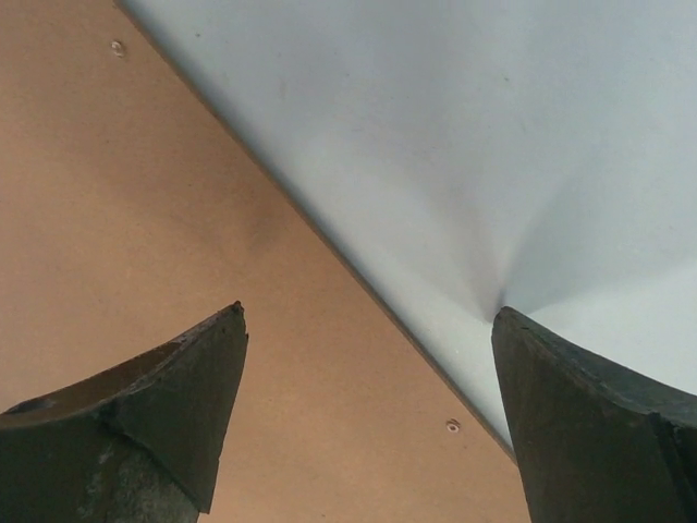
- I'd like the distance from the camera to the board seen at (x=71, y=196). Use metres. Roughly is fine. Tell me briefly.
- Along the camera's viewing axis, the board seen at (x=71, y=196) is 0.19 m out.
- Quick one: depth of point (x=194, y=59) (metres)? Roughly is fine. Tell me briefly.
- The range from the camera to point (x=194, y=59) is 0.14 m.
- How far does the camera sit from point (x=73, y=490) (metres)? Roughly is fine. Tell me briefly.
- From the viewpoint of this photo, point (x=73, y=490) is 0.07 m away.
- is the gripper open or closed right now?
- the gripper is open.
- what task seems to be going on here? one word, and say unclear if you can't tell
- unclear
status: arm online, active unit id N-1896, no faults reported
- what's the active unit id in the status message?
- the active unit id is N-1896.
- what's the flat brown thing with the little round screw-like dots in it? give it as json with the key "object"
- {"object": "brown board"}
